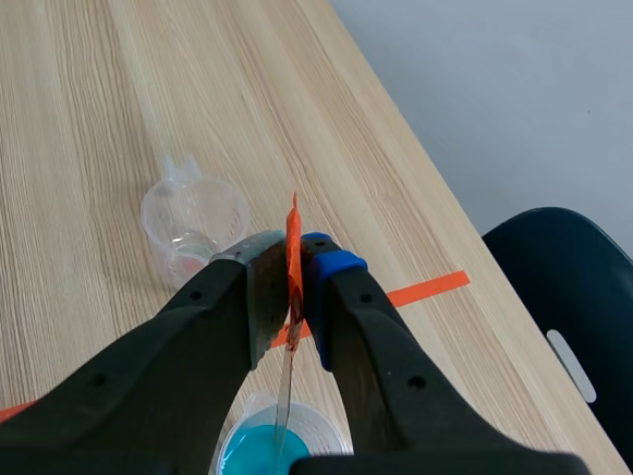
Find the distance between the spot at (226, 155) and the camera. No need to be exact. Tell me briefly.
55cm, roughly.

Distance of the spot at (113, 269) from the lens? No need to be exact. Tell me briefly.
Roughly 43cm.

From where the camera sits, does the spot at (15, 148) lie nearer than the spot at (100, 320)? (yes/no)
No

Is the spot at (229, 236) nearer the camera than the spot at (469, 201), or is it the reverse? Answer in a sentence.
The spot at (229, 236) is the nearer one.

Q: distance between the spot at (100, 320) and the spot at (226, 155)? No need to be exact. Tell me briefly.
~25cm

How far is the spot at (410, 136) from me, looking through this camera? No need to be exact. Answer in a sentence.
It's about 67cm away.

Work out how far the spot at (410, 136) is from the spot at (229, 236). No need to be exact. Tell me briefly.
Around 36cm, point to point.

